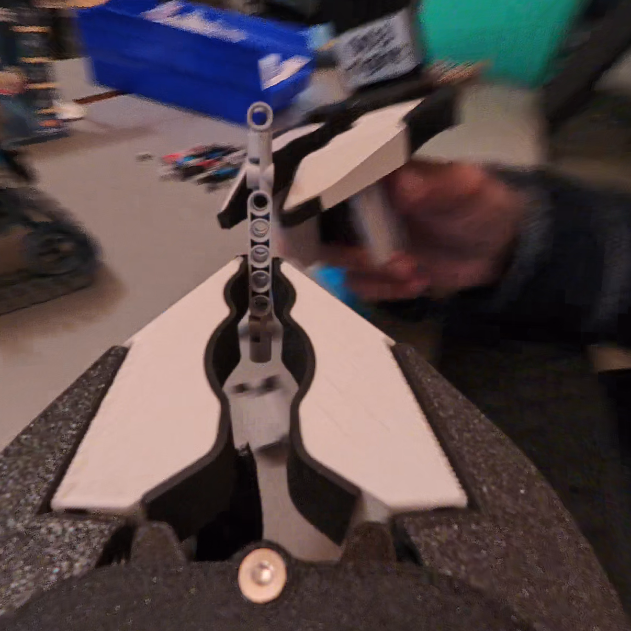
Guess how far the spot at 477,91 is from the lens. [cm]
Answer: 108.4 centimeters
Which is nearer to us in this shot, the spot at 209,559 or the spot at 420,180?
Answer: the spot at 209,559
So which is further, the spot at 250,165 or the spot at 114,468?
Answer: the spot at 250,165
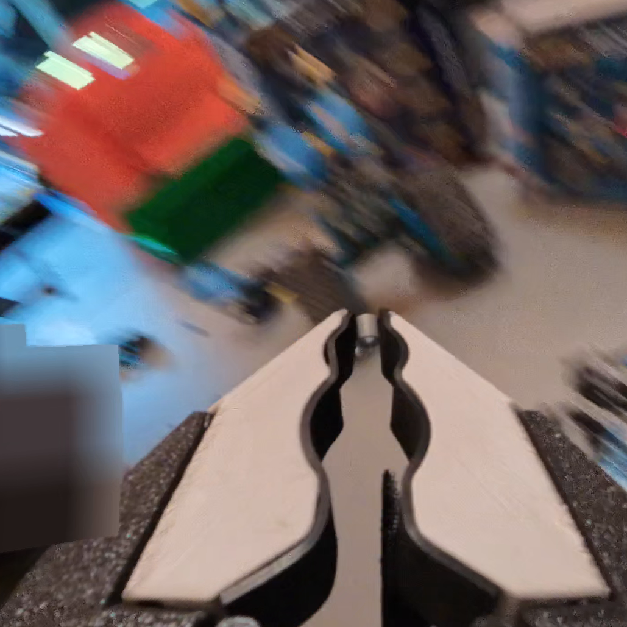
Guess how far the spot at 550,445 is from the lens. [cm]
Answer: 8.0 centimeters
Which is nearer to us in this shot, the spot at 490,541 or the spot at 593,99?
Answer: the spot at 490,541
So which is further, the spot at 140,44 or the spot at 605,240?
Answer: the spot at 140,44
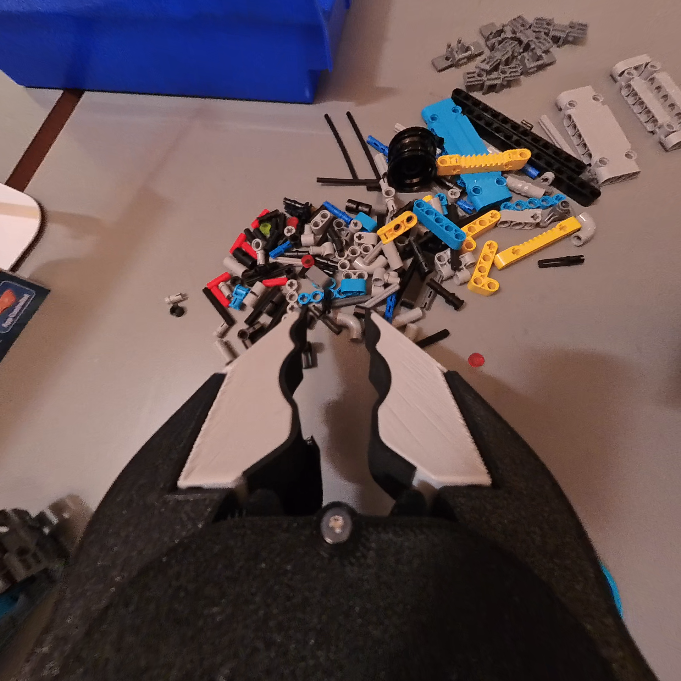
Guess how far the spot at 480,377 is from the lens. [cm]
Answer: 16.1 centimeters
Which is nearer to us in this shot, the spot at 148,101 or the spot at 482,493?
Answer: the spot at 482,493
So which is further, the spot at 295,58 or the spot at 302,463?
Answer: the spot at 295,58
